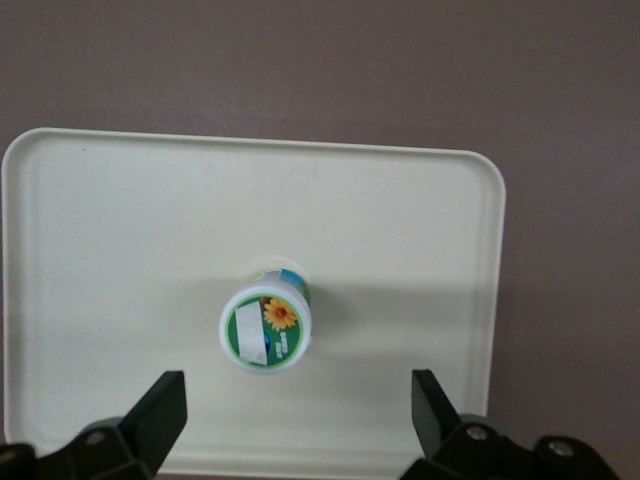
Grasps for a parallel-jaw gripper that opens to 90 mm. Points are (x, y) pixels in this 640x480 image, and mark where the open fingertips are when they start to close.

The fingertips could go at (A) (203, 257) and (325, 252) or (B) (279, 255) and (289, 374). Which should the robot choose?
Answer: B

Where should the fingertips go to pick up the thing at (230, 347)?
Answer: [[217, 294], [323, 339]]

